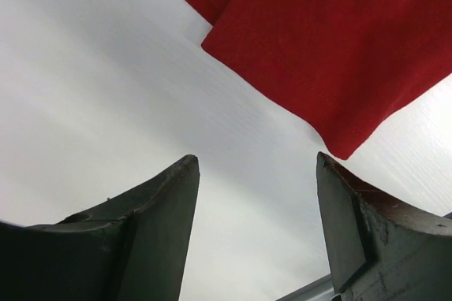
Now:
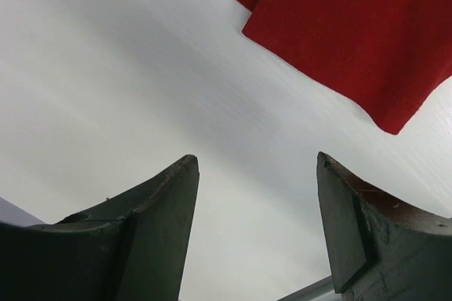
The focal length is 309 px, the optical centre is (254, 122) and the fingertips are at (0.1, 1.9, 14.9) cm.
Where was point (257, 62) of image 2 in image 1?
[218, 77]
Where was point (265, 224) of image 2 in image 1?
[246, 230]
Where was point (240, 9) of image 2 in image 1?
[200, 22]
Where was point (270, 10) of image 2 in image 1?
[231, 27]
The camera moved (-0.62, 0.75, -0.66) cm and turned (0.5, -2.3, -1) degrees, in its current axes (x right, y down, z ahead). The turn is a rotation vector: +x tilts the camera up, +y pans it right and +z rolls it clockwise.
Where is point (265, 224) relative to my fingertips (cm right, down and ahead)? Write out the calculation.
Same point in image 1: (246, 230)
Lens distortion: small
Without the rotation = (246, 230) rotated by (-0.5, 2.3, 1) degrees = (256, 233)
Disparity in x = 256 - 265 = -9 px, too small to triangulate
Depth by eye ≈ 26.6 cm
Right of the camera = (x - centre x) · depth / focal length = (265 - 254) · 26.6 / 309 = 0.9 cm
Down from the camera = (y - centre y) · depth / focal length = (224 - 122) · 26.6 / 309 = 8.8 cm
Offset = (right, down, depth) - fingertips = (0.9, 8.8, 26.6) - (0.1, 1.9, 14.9) = (0.8, 6.9, 11.7) cm
If I closed now, would that point be between the fingertips? no
